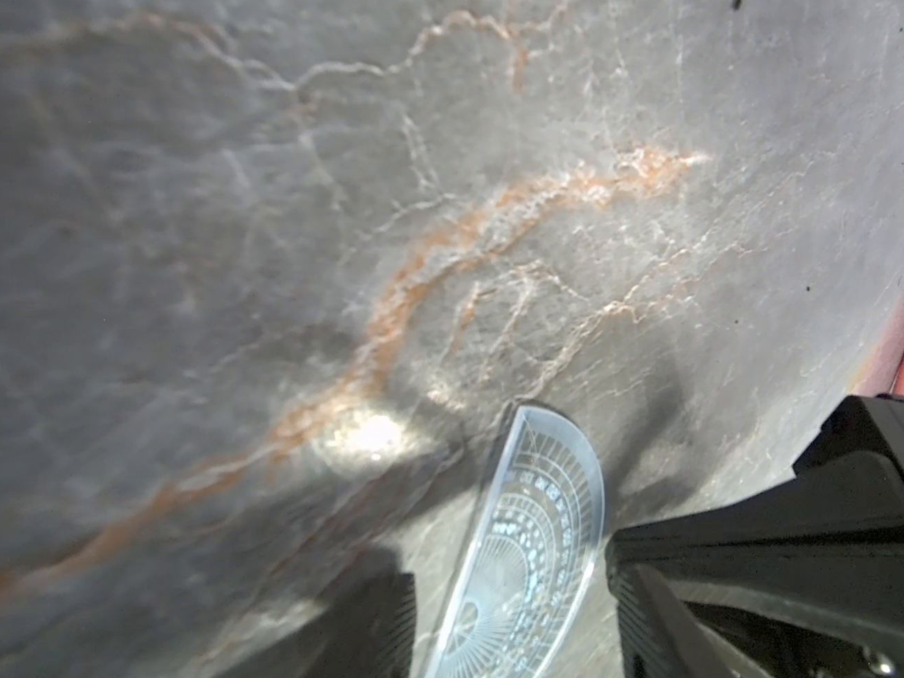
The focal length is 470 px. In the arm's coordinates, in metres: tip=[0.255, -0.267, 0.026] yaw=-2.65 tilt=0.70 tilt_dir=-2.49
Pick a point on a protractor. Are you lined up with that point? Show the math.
Protractor: pixel (519, 569)
Where the gripper would land, going straight down: (462, 546)
Gap right in the picture ≈ 0.017 m
Gap up in the picture ≈ -0.018 m
Picture right, in the arm's axes = (cos(yaw), sin(yaw)) = (cos(-2.65), sin(-2.65)) = (-0.882, -0.472)
Picture up, in the arm's axes = (-sin(yaw), cos(yaw)) = (0.472, -0.882)
Move = gap right × picture right + gap up × picture up = 0.017 × (-0.882, -0.472) + (-0.018) × (0.472, -0.882) = (-0.023, 0.008) m
New position = tip + move = (0.255, -0.267) + (-0.023, 0.008) = (0.232, -0.259) m
Distance to move = √((-0.023)² + 0.008²) = 0.024 m
Lined up (within 0.02 m)? 0.024 ≥ 0.02, so no
